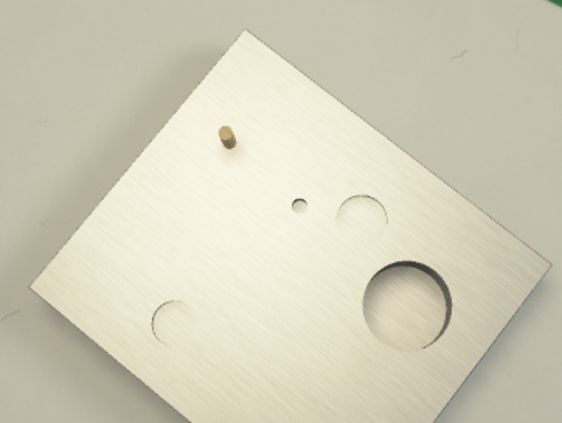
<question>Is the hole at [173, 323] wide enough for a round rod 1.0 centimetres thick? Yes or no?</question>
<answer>Yes.</answer>
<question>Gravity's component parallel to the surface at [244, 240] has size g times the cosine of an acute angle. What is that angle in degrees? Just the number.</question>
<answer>90</answer>
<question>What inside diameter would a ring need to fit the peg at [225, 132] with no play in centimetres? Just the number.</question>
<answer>0.6</answer>
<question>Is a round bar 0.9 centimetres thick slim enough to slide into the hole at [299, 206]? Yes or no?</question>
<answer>No.</answer>
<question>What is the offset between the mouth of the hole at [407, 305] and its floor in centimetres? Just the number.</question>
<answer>2.4</answer>
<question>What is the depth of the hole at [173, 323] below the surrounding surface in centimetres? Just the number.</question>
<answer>0.4</answer>
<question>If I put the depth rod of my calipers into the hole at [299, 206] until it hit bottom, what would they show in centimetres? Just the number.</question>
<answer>0.7</answer>
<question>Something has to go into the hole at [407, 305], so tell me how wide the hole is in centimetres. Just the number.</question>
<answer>3.6</answer>
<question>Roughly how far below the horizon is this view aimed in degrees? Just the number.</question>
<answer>82</answer>
